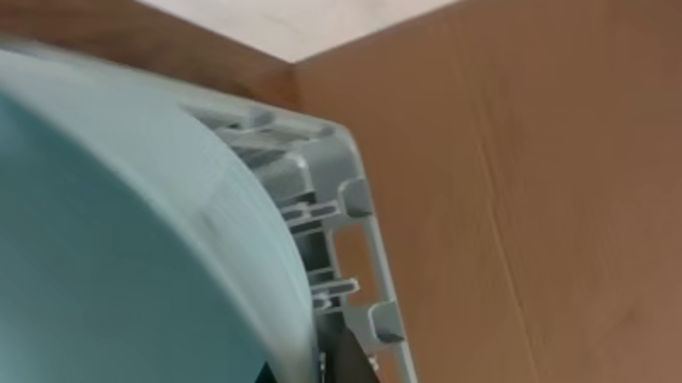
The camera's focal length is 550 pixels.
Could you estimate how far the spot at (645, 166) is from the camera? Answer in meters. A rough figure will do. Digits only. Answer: 0.48
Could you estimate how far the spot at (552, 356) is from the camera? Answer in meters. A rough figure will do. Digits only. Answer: 0.52
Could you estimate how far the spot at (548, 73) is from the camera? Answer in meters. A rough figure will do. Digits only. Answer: 0.51
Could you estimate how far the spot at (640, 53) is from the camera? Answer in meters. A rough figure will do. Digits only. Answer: 0.48
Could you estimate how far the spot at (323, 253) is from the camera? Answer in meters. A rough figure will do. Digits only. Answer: 0.42
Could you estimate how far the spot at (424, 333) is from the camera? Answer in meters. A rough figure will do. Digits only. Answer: 0.56
